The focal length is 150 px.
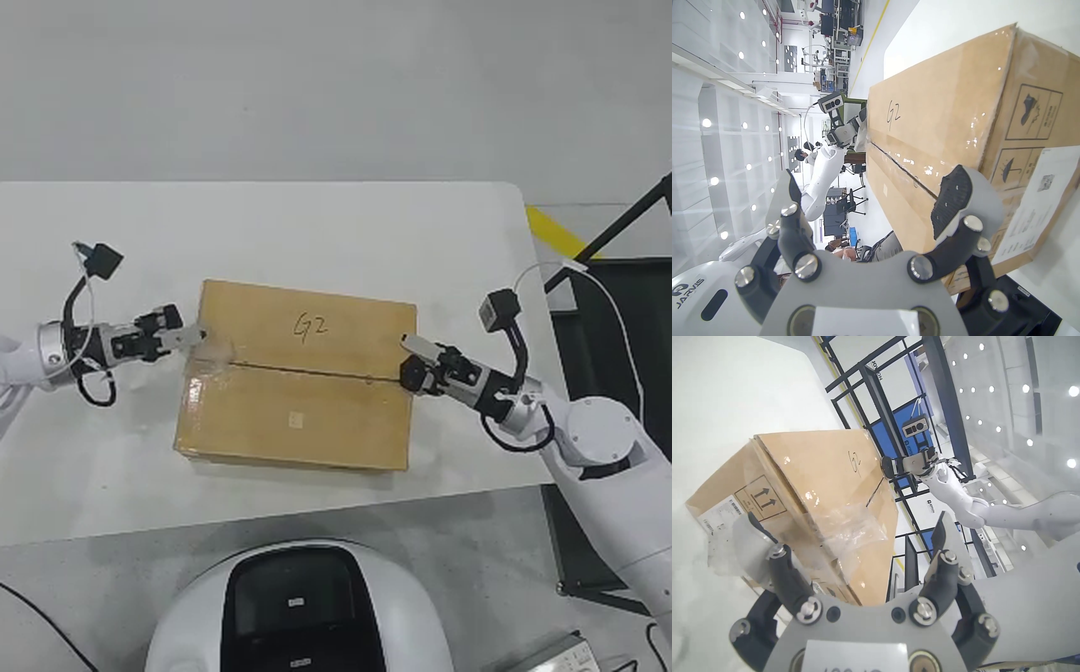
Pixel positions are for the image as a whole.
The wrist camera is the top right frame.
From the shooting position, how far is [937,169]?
0.416 feet

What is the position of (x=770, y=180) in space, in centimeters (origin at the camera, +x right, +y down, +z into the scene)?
(-391.9, 63.7, 619.8)

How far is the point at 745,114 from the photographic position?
5127 mm

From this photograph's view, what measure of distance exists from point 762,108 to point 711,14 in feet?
10.157

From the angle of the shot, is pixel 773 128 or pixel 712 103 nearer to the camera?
pixel 712 103

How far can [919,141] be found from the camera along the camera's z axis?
151mm

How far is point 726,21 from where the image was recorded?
3.805 metres

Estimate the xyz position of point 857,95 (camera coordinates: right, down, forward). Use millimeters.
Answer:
(-289, -2007, 4359)

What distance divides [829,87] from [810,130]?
1918mm

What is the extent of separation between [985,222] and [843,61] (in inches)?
254.53

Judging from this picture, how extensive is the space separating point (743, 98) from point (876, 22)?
497.3cm

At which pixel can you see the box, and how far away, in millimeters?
(936, 114), 122 millimeters

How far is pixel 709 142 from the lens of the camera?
4014 millimetres

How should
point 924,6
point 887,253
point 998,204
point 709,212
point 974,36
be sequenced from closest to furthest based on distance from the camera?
point 998,204
point 974,36
point 924,6
point 887,253
point 709,212

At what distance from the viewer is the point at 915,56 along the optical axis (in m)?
0.436

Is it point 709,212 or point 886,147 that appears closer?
point 886,147

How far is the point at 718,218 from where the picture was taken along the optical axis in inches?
167.36

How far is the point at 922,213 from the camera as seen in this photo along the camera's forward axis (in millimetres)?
158
